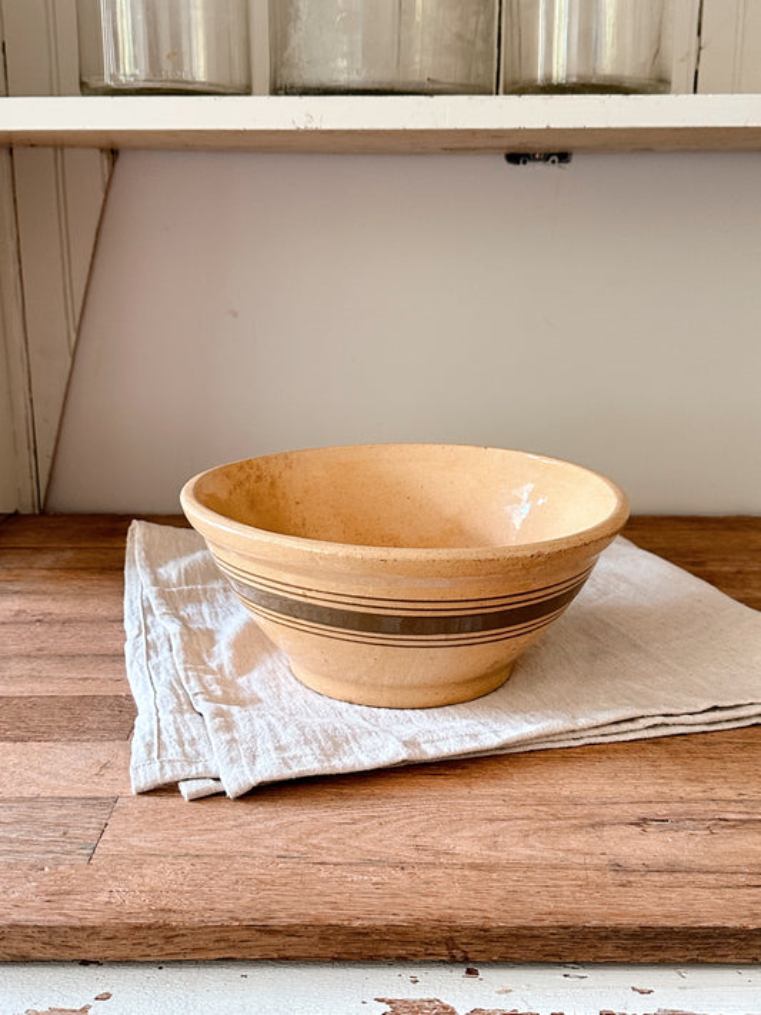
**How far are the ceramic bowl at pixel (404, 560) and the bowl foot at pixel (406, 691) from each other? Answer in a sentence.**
In the real scene, the ceramic bowl at pixel (404, 560) and the bowl foot at pixel (406, 691) are separated by 11.2 cm, point to point.

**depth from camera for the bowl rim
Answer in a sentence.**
Relative to the camera, the bowl rim sits at a depth of 79.3 cm.

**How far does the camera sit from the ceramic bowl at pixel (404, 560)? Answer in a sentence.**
The estimated depth of the ceramic bowl at pixel (404, 560) from the camera is 79.0 cm.

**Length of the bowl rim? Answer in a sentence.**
At its longest, the bowl rim measures roughly 24.4 cm.

